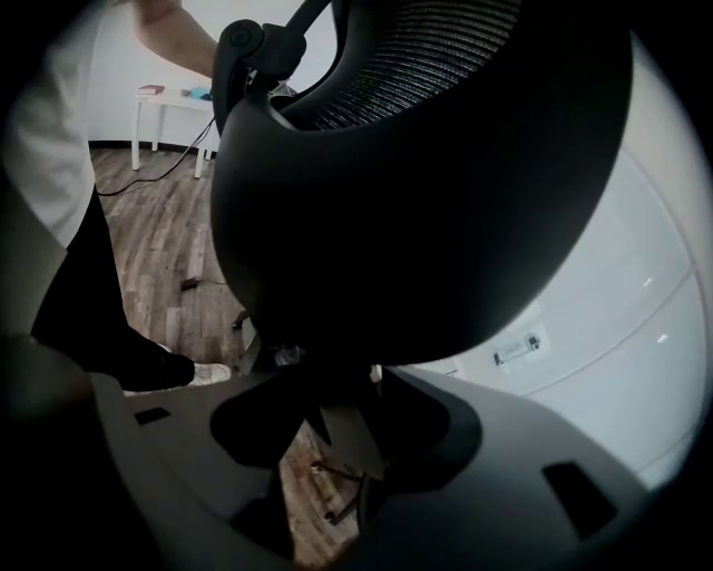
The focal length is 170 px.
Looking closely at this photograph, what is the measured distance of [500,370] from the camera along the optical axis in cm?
70.4

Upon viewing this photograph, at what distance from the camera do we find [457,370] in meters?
0.666

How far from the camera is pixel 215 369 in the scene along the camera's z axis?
0.639 metres

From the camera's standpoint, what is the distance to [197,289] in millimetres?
832

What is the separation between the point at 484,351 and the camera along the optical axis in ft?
2.380

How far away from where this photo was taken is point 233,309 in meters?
0.919

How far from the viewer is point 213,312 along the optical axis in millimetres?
834

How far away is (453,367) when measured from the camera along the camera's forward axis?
0.680 metres

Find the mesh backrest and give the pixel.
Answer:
(414, 65)
